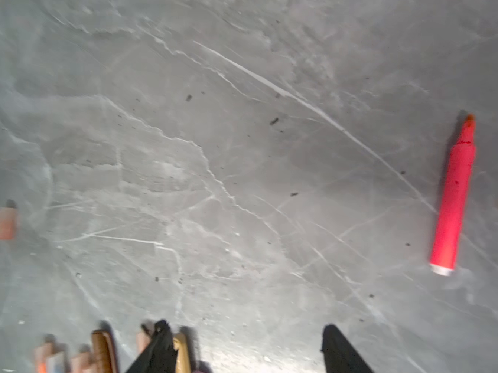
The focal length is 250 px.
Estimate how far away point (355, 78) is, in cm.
23.2
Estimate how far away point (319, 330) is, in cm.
21.8
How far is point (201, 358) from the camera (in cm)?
23.9
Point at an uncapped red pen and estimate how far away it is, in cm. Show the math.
Location: (453, 196)
Endpoints: (440, 274), (468, 114)
Span in pixels = sqrt((468 - 440)^2 + (274 - 114)^2) = 162 px
True span ≈ 12.6 cm
Depth = focal length * true span / span in pixels = 250 * 12.6 / 162 = 19.4 cm
